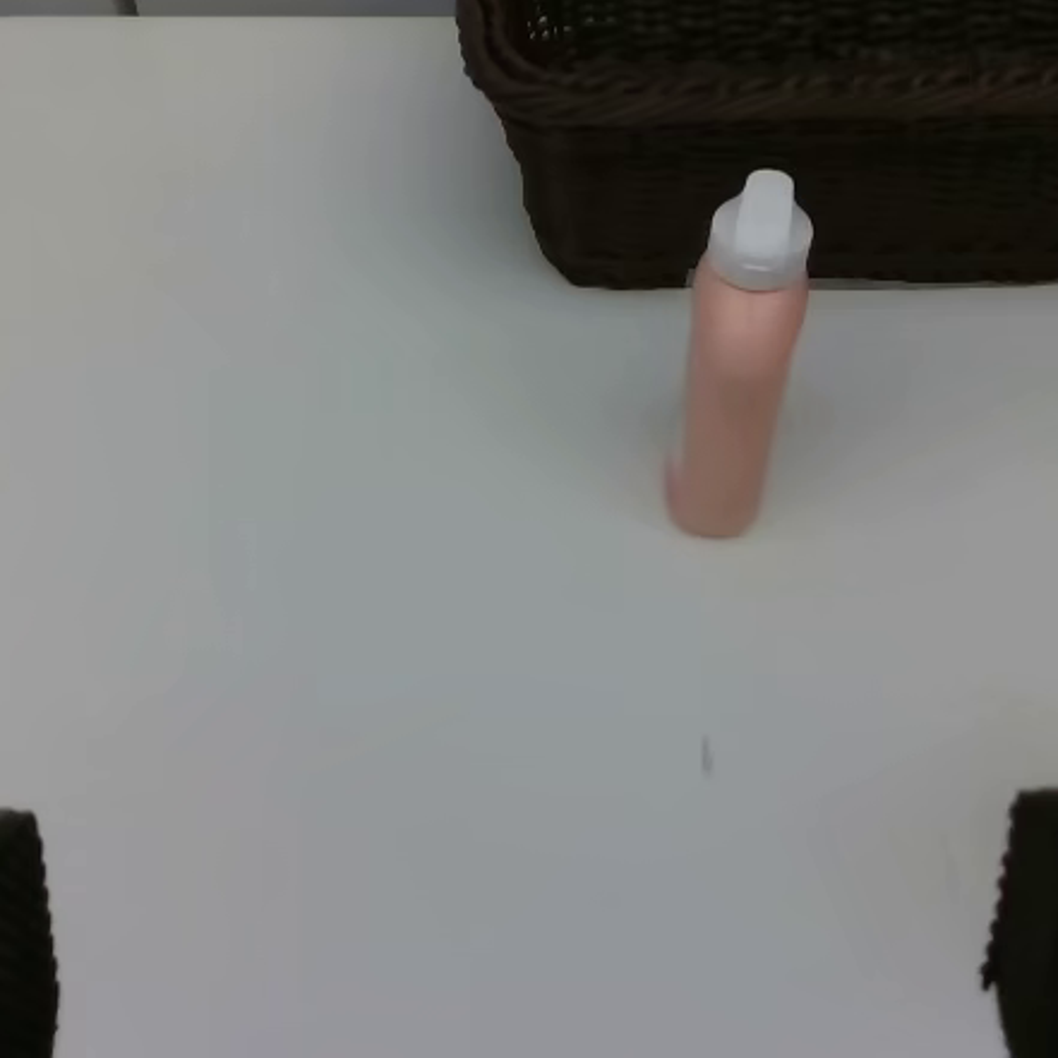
* **the pink bottle at pixel x=749, y=279 compared to the dark brown basket, nearer:** pink bottle
* **required jaw opening for the pink bottle at pixel x=749, y=279 (mm):** 28
